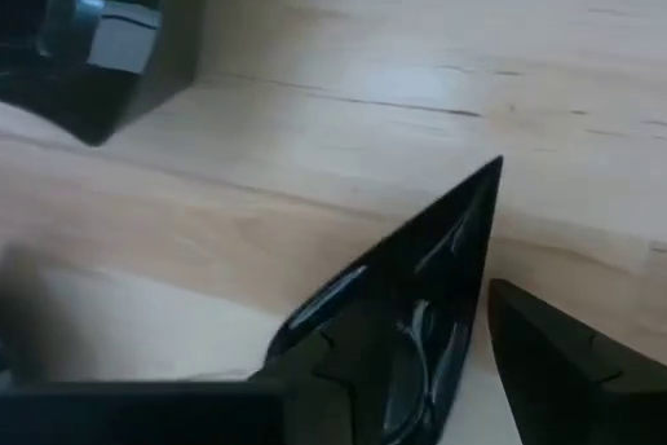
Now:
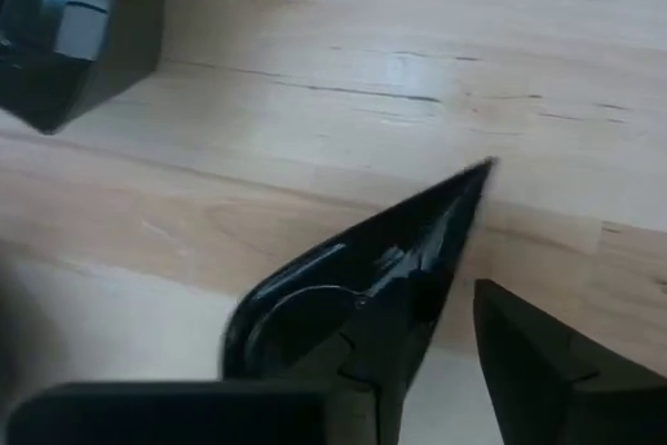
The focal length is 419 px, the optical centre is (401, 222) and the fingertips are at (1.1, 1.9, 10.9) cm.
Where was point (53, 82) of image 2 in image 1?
[99, 94]
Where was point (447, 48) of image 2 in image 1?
[488, 63]
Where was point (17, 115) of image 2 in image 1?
[63, 127]
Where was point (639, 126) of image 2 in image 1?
out of view
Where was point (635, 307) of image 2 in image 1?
out of view
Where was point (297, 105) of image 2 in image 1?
[337, 118]
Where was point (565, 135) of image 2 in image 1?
[608, 151]
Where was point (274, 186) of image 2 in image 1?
[310, 200]
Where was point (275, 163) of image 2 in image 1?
[313, 177]
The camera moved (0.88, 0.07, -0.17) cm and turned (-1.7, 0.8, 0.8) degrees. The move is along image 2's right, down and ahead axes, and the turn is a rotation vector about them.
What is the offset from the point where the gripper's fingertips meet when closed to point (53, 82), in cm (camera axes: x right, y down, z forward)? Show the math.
In image 1: (99, 94)
Lens distortion: small
With the camera's turn undone = (99, 94) rotated by (1.7, -0.8, -0.8) degrees = (85, 83)
Shift in x = 85 - 53 = 32 px
Pixels from centre = 85 - 401 = -316 px
Depth = (focal length * move right - pixels from centre * move ahead) / shift = (419 * 0.88 - (-316) * (-0.17)) / 32 = (368.72 - 53.72) / 32 = 315 / 32 = 9.8 cm
Right of the camera = (x - centre x) * depth / focal length = (53 - 401) * 9.8 / 419 = -8.1 cm
Down from the camera = (y - centre y) * depth / focal length = (82 - 222) * 9.8 / 419 = -3.3 cm
Offset = (right, down, depth) - fingertips = (-8.1, -3.3, 9.8) - (1.1, 1.9, 10.9) = (-9.2, -5.2, -1.1) cm
If I closed now, would that point be between the fingertips? no
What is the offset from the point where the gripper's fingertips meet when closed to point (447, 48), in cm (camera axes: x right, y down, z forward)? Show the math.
In image 1: (488, 63)
Lens distortion: small
With the camera's turn undone = (488, 63) rotated by (1.7, -0.8, -0.8) degrees = (481, 48)
Shift in x = 481 - 447 = 34 px
Pixels from centre = 481 - 401 = 80 px
Depth = (focal length * move right - pixels from centre * move ahead) / shift = (419 * 0.88 - 80 * (-0.17)) / 34 = (368.72 - (-13.6)) / 34 = 382.32 / 34 = 11.2 cm
Right of the camera = (x - centre x) * depth / focal length = (447 - 401) * 11.2 / 419 = 1.2 cm
Down from the camera = (y - centre y) * depth / focal length = (48 - 222) * 11.2 / 419 = -4.7 cm
Offset = (right, down, depth) - fingertips = (1.2, -4.7, 11.2) - (1.1, 1.9, 10.9) = (0.1, -6.6, 0.3) cm
If I closed now, would that point be between the fingertips? no
